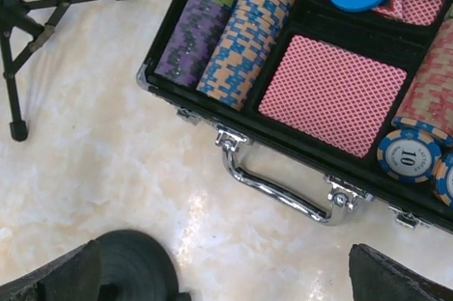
Determine if the end effector, advanced 30 centimetres along its pointing direction, would still be short of the case handle at 231,141.

No.

Compared with the jaws, is the tripod at 4,15 on the left or the right?

Left.

Compute the lateral displacement of the case handle at 231,141 from the center of the fingertips. Report lengths in centimetres.

0.1 centimetres right.

From this vantage point, how far off is the tripod at 4,15? Report lengths in centimetres.

About 38.9 centimetres.

